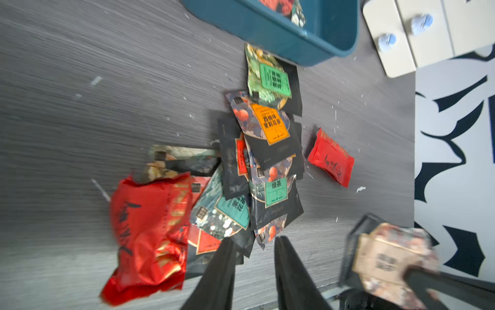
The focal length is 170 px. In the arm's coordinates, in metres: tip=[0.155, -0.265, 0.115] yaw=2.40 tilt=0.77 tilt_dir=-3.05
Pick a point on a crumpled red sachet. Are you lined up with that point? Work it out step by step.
Crumpled red sachet: pixel (150, 228)
Going straight down, the gripper lands at: (203, 213)
Error right in the image: about -0.045 m
Error up in the image: about 0.002 m
Image right, in the arm's axes = (cos(yaw), sin(yaw)) = (cos(2.40), sin(2.40)) = (-0.737, 0.675)
Image up, in the arm's axes = (-sin(yaw), cos(yaw)) = (-0.675, -0.737)
Move = error right * image right + error up * image up = -0.045 * (-0.737, 0.675) + 0.002 * (-0.675, -0.737) = (0.032, -0.032) m
Goal = tip + move = (0.155, -0.265) + (0.032, -0.032) = (0.187, -0.297) m
Length of the move = sqrt(0.032^2 + (-0.032)^2) = 0.045 m
Lined up (within 0.02 m)? 0.045 >= 0.02, so no
